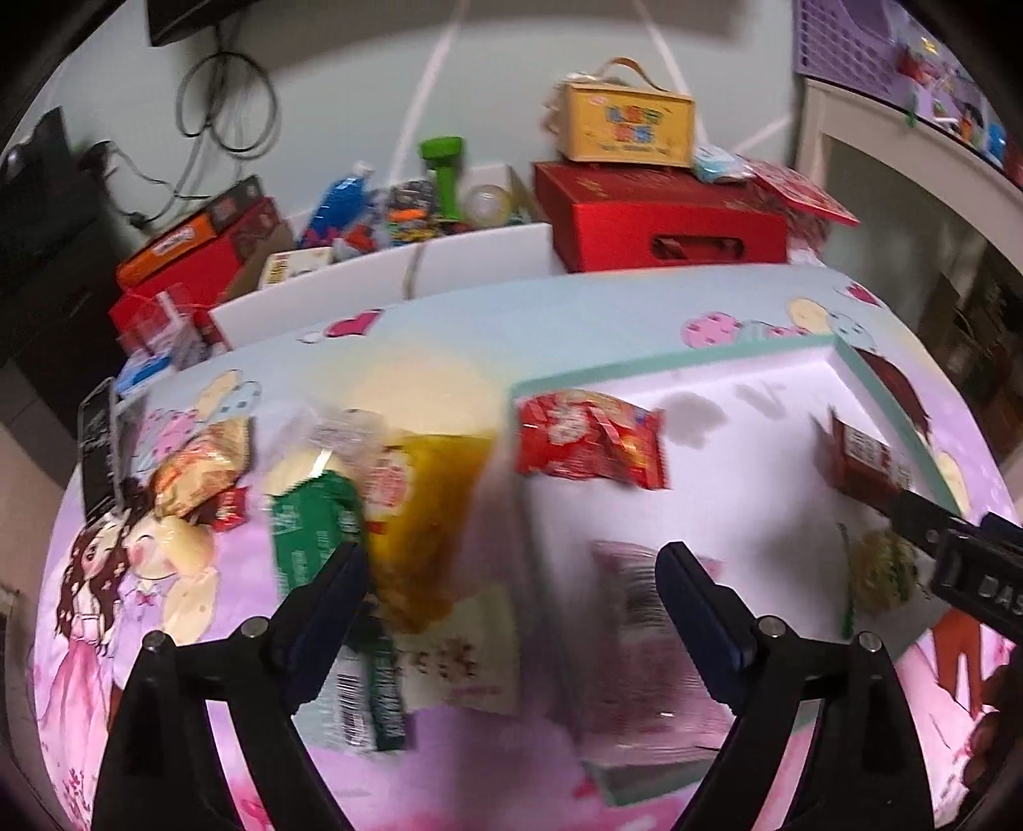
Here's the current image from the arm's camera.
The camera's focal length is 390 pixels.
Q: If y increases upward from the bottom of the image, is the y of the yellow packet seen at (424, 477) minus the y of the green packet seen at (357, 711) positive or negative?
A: positive
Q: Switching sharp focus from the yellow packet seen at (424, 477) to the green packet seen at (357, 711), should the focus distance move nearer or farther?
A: nearer
